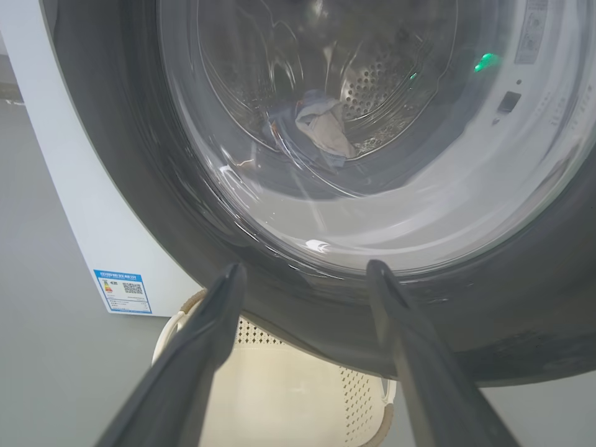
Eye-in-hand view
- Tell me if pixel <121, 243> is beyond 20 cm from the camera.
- Yes.
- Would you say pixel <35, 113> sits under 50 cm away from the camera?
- Yes.
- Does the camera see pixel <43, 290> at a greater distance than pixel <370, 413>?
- Yes.
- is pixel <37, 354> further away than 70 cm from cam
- No.
